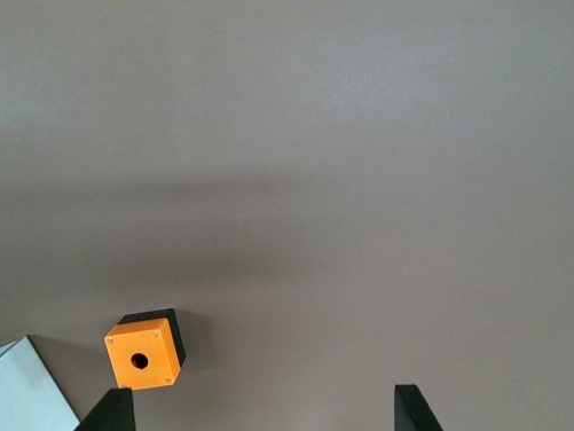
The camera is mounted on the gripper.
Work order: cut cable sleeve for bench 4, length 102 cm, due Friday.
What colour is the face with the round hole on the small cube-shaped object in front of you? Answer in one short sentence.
The face with the round hole is orange.

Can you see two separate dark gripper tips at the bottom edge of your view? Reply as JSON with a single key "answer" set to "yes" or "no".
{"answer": "yes"}

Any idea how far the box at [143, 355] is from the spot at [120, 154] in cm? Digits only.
25.6

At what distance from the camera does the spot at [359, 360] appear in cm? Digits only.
60.0

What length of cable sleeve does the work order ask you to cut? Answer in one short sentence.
The work order asks for a length of 102 cm.

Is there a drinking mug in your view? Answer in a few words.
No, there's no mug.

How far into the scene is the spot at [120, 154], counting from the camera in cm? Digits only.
55.2

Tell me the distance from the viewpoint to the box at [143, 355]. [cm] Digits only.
56.2

